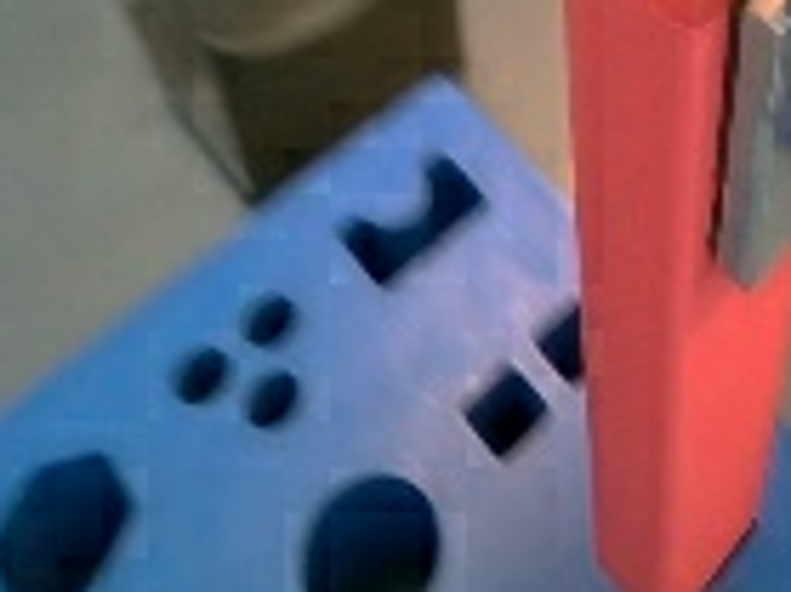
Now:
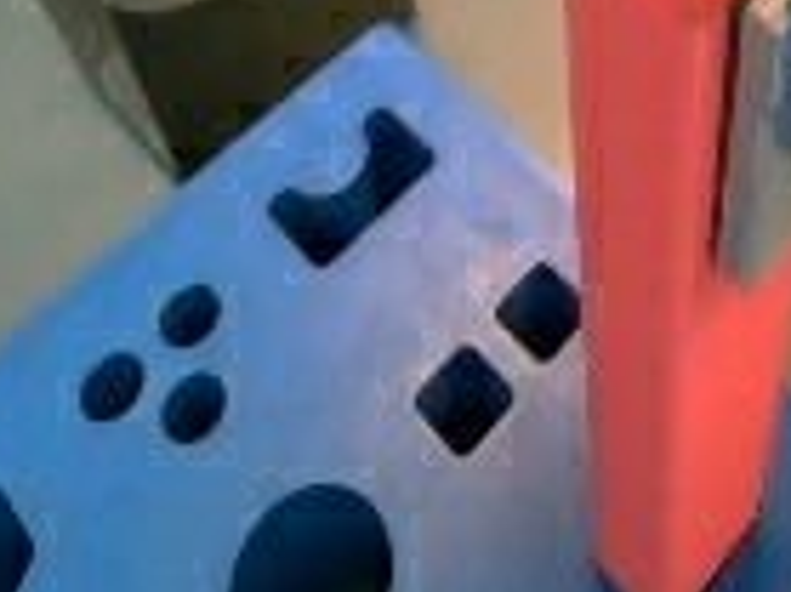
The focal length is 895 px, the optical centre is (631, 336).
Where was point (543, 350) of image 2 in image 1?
[571, 371]
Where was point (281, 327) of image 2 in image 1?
[348, 336]
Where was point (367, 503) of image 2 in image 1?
[418, 493]
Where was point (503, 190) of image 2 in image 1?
[544, 234]
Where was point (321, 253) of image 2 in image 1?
[383, 274]
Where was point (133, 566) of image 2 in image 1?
[217, 529]
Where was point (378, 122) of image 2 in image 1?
[435, 165]
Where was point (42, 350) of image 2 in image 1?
[141, 339]
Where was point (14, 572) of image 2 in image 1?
[106, 529]
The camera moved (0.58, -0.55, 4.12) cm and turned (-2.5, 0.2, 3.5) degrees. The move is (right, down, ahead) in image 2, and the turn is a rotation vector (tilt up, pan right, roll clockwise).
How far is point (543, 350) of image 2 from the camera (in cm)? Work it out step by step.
In image 1: (571, 371)
Lens distortion: small, but non-square pixels can throw off triangulation
Estimated depth ≈ 30.7 cm
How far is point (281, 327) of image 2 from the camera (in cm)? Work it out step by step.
In image 1: (348, 336)
Lens distortion: small
Without the rotation = (348, 336) rotated by (2.5, -0.2, -3.5) degrees = (344, 314)
Shift in x = 344 - 281 = 63 px
Pixels from centre = 344 - 631 = -287 px
Depth = (focal length * move right - pixels from centre * move ahead) / shift = (895 * 0.58 - (-287) * 4.12) / 63 = (519.1 - (-1182.44)) / 63 = 1701.54 / 63 = 27.0 cm
